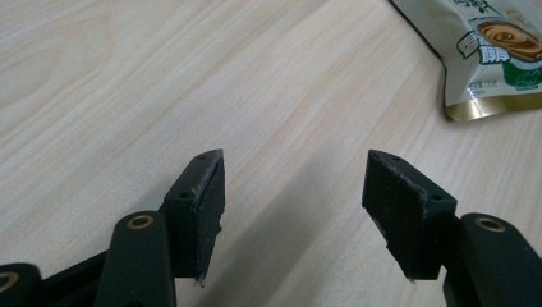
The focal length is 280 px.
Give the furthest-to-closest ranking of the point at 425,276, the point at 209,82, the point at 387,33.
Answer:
the point at 387,33, the point at 209,82, the point at 425,276

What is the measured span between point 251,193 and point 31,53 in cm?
12.6

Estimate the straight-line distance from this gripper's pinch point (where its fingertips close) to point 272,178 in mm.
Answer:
20

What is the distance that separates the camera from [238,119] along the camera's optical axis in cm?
13.9

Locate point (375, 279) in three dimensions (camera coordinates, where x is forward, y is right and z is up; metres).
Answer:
(0.122, 0.046, -0.055)

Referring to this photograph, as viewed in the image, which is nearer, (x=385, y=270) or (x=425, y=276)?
(x=425, y=276)

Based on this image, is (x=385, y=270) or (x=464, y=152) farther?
(x=464, y=152)

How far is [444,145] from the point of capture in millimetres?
154

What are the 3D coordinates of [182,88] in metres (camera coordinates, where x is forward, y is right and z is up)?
(0.139, -0.045, 0.033)

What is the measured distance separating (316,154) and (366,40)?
87mm

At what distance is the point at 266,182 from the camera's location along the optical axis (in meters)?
0.13

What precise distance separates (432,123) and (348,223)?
8.1 centimetres

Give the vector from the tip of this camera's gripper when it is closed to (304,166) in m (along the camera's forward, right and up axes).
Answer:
(0.022, 0.007, 0.001)

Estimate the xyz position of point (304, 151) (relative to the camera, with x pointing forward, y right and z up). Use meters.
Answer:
(0.138, 0.017, 0.001)

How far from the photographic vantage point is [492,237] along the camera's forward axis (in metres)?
0.06

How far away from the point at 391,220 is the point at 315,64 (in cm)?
10.6

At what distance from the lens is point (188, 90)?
5.49 inches

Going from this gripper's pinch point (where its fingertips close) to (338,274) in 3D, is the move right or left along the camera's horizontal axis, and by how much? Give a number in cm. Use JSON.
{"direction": "right", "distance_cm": 1.9}

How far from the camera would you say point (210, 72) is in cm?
14.5

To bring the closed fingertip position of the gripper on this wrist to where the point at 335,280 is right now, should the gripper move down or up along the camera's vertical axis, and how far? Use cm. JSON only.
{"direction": "down", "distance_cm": 4.7}

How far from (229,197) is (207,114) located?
0.04m

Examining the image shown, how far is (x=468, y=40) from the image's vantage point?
155 millimetres

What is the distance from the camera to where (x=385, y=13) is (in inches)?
7.27

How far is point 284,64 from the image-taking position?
6.11 inches

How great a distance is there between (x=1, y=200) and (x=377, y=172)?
14.2cm

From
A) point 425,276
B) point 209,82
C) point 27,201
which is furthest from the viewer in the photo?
point 209,82
